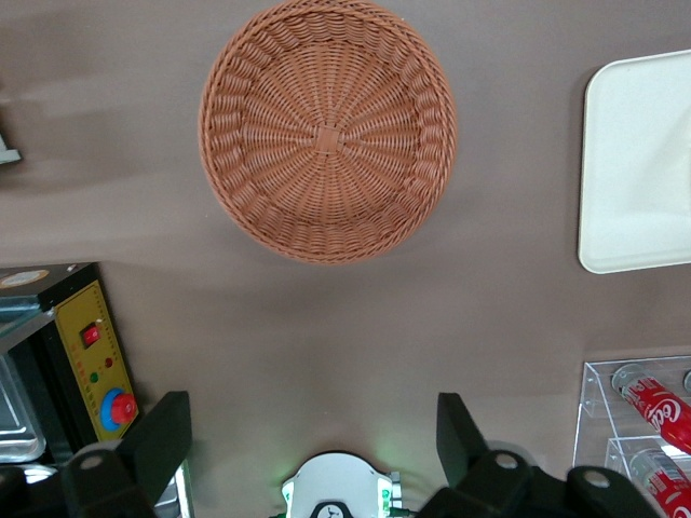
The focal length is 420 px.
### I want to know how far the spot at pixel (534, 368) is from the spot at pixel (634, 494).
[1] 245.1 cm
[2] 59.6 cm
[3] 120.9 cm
2

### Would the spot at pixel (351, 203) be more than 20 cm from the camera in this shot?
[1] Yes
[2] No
1

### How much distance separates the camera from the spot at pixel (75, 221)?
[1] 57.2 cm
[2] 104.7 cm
1

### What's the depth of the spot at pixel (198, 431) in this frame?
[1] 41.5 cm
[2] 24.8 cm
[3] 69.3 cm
3

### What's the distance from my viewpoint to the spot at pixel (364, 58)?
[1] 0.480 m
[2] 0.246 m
1

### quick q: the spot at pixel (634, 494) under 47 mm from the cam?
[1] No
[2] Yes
1

